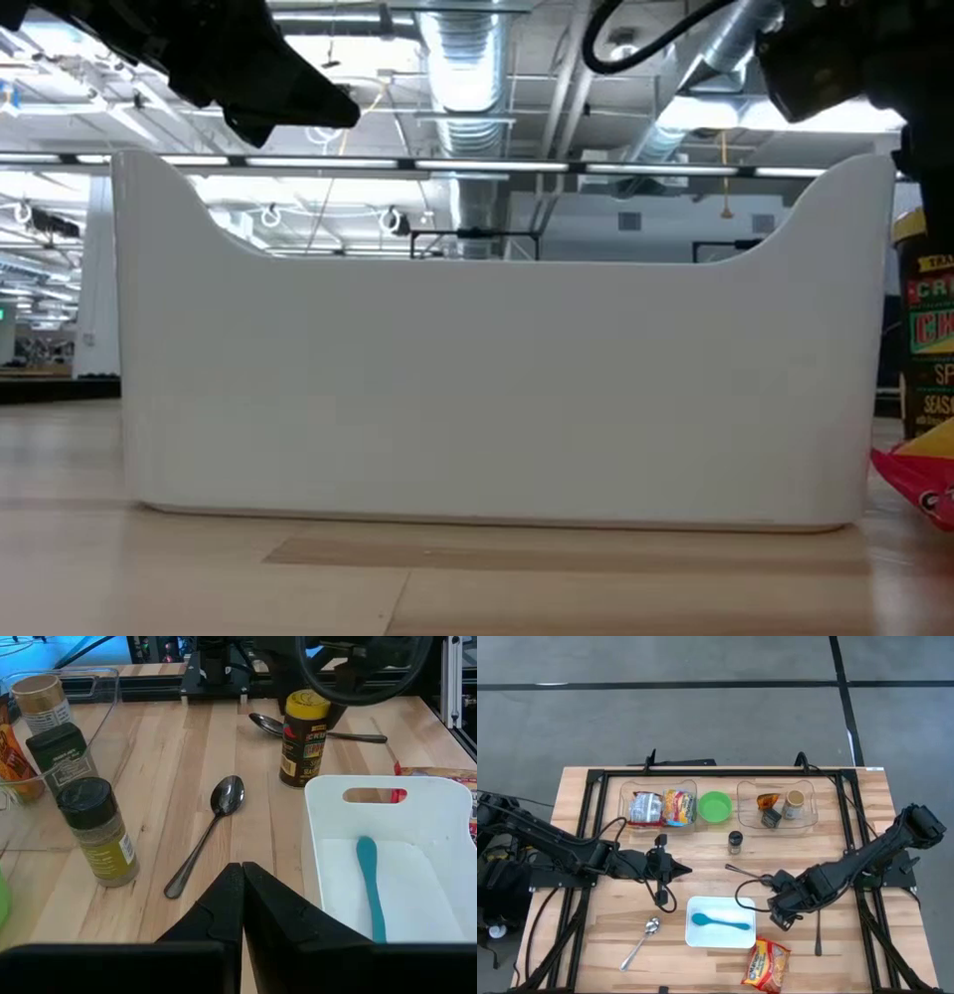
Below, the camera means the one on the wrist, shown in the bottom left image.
Operator: If the hand keeps moving straight where it points, how far until the fingertips are level with the red-and-green label located at (305, 726) (millimetres)? No need to be exact. Don't use digits.
Robot: two hundred sixty-seven millimetres
Operator: Tell me how to nudge the arm so it's aiming right at the red-and-green label located at (305, 726). I need it in millimetres. No need to be exact. Don't use digits.
Robot: eighty-seven millimetres right; thirty millimetres up
